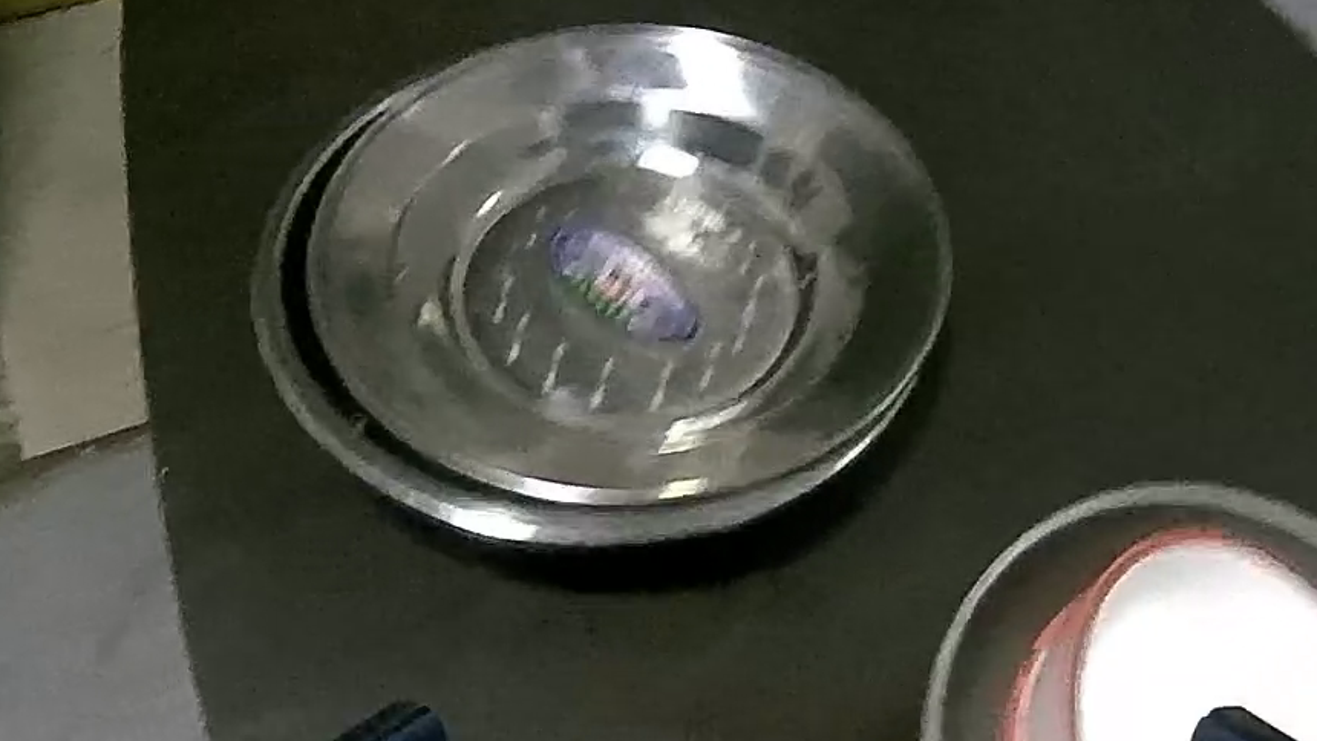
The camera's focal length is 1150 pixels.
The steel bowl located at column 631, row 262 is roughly 6 inches across.
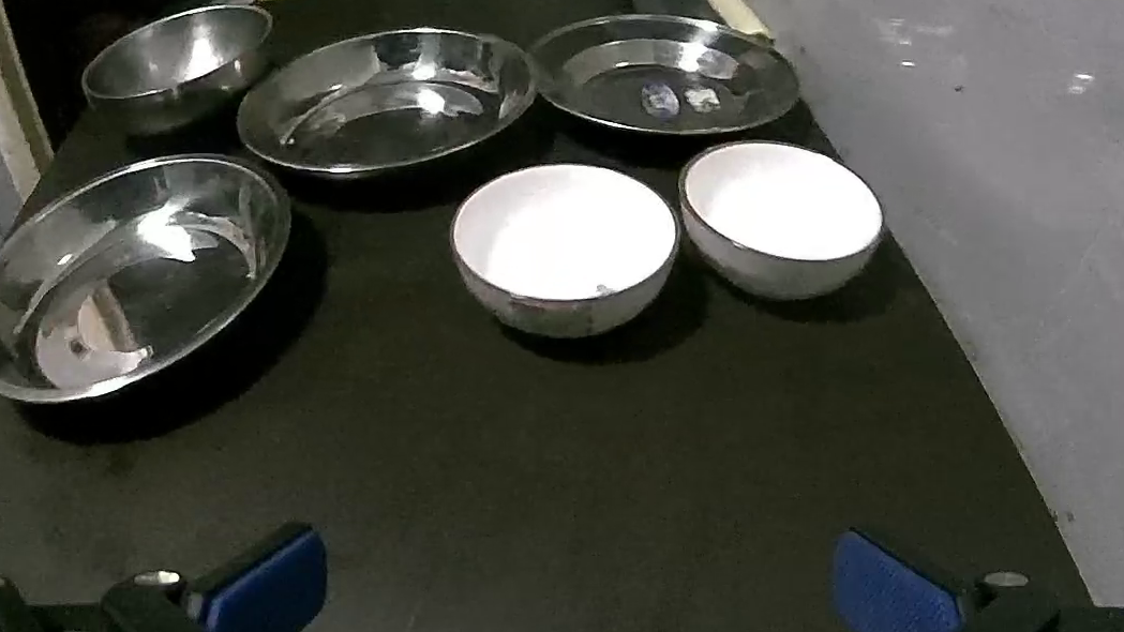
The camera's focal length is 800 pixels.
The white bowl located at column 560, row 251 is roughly 3 inches across.
